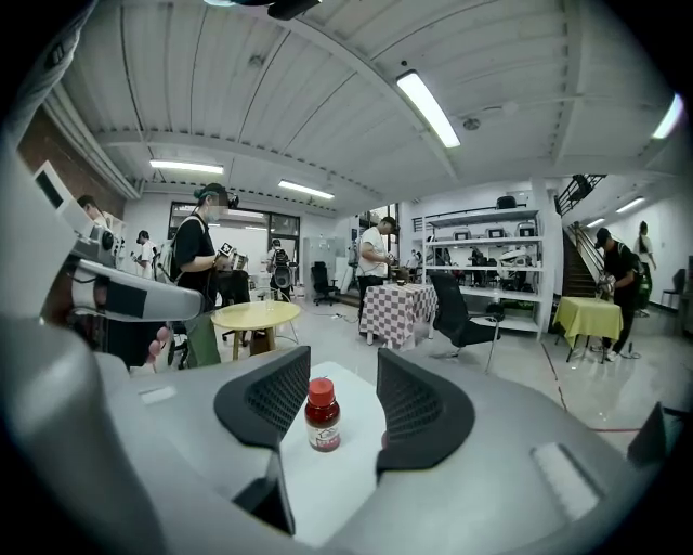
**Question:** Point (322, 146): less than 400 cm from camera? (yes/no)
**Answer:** Yes.

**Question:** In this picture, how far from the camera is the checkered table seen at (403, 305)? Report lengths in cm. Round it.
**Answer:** ~163 cm.

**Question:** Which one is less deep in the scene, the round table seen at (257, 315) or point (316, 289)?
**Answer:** The round table seen at (257, 315).

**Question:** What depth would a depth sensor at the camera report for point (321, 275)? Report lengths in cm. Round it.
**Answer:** ~440 cm.

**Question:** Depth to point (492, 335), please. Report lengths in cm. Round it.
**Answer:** ~108 cm.

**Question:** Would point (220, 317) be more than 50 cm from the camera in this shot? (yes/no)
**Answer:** Yes.

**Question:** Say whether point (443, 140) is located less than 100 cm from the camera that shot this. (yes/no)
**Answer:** No.

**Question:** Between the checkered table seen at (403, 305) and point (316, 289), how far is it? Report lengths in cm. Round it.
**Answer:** ~301 cm.

